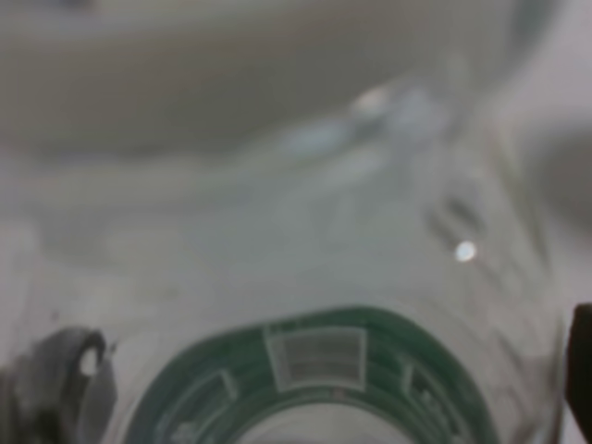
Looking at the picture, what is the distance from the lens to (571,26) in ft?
1.001

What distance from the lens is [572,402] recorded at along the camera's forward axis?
4.65 inches

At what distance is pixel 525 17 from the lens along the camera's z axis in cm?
30.8

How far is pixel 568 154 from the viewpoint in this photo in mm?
230
